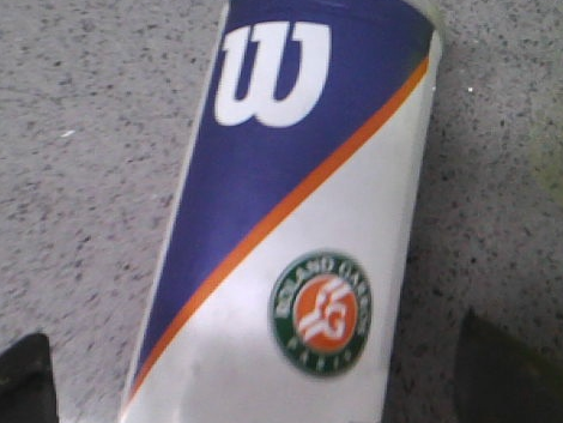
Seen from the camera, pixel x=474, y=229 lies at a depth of 220 mm.
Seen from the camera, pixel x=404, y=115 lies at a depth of 167 mm.
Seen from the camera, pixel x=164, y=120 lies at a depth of 237 mm.
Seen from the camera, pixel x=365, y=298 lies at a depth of 154 mm.
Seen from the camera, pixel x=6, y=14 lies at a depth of 254 mm.
